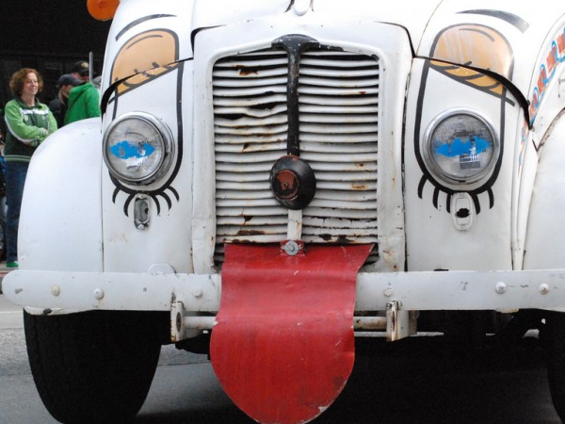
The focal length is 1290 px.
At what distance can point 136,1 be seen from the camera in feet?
17.6

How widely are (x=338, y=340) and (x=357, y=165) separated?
25.8 inches

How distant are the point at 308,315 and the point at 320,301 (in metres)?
0.08

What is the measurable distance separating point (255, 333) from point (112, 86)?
1.22 metres

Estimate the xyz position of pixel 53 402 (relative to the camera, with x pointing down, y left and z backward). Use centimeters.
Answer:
(76, 91, -514)

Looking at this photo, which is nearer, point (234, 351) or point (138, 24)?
point (234, 351)

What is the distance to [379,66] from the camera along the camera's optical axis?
450 cm

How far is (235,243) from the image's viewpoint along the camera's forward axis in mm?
4656

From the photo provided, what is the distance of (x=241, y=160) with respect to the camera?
4610 mm

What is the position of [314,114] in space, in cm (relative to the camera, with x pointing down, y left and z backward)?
(-34, -11, -453)

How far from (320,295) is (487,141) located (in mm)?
776

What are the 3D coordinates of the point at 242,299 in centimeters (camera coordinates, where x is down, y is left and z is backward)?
(30, 14, -444)

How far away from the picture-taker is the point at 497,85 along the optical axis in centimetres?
451

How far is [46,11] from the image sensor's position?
21039 mm

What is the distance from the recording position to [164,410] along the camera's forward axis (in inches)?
227

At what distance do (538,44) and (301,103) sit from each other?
93 cm

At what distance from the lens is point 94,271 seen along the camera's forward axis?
15.6 ft

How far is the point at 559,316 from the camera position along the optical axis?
456 cm

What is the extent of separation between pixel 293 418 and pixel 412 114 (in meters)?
1.13
